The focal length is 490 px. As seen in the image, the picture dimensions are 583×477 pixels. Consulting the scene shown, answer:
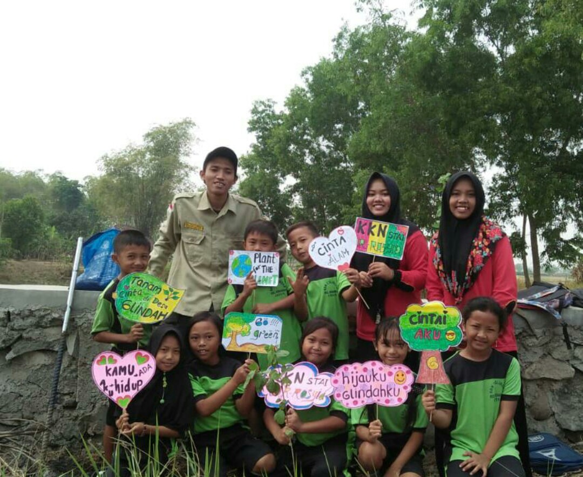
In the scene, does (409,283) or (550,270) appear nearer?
(409,283)

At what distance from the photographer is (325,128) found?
21.7m

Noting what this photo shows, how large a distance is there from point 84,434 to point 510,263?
3.01 meters

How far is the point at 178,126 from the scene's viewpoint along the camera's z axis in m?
29.5

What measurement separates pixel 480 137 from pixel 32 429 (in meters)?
10.6

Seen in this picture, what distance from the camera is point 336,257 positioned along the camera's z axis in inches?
113

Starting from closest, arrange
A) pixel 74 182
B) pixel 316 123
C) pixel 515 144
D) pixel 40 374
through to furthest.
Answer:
1. pixel 40 374
2. pixel 515 144
3. pixel 316 123
4. pixel 74 182

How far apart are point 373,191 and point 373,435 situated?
1359 mm

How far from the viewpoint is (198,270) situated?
3.18m

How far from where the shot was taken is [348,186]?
69.4ft

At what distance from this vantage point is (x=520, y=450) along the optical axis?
2.68 meters

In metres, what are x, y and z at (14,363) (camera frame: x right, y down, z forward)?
(-1.97, 0.89, 3.51)

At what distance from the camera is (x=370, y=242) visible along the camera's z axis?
9.42ft

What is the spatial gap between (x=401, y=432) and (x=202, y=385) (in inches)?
44.0

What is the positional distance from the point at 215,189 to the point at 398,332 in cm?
144

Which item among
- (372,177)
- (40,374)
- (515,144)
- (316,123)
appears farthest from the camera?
(316,123)

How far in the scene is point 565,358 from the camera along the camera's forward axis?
11.4 ft

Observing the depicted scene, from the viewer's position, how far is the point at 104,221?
40.3m

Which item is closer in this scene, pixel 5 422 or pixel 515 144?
pixel 5 422

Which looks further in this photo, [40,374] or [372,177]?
[40,374]

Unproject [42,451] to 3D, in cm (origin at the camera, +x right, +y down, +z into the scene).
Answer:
(-147, 126, 292)

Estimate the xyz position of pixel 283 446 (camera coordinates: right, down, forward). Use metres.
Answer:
(-0.05, 1.20, 2.84)

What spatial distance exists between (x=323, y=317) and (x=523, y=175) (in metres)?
9.47
